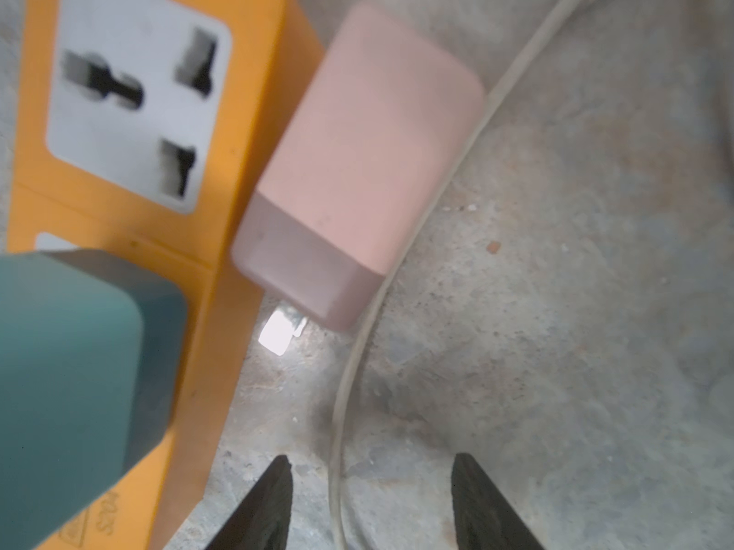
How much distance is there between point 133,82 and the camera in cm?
6.5

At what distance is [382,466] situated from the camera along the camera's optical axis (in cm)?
10.5

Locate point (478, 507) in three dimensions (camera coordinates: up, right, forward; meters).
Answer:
(-0.051, 0.026, 0.069)

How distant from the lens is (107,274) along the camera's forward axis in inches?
2.43

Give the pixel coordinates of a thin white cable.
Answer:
(343, 404)

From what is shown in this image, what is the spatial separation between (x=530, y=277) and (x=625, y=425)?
0.054m

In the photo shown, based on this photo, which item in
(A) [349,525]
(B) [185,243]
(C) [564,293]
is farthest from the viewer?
(A) [349,525]

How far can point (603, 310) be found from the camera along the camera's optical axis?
88mm

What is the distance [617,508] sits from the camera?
0.097 meters

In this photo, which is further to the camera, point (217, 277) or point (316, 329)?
point (316, 329)

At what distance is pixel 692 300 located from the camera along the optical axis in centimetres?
8.5

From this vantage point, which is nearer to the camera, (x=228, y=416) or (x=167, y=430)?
(x=167, y=430)

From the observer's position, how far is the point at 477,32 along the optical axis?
8.2cm

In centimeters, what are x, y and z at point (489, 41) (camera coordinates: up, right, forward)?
(5.6, 3.2, 8.2)

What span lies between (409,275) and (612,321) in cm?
6.0

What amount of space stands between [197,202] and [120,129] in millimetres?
21

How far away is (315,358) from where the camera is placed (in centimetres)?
10.1

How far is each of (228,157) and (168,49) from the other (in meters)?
0.021
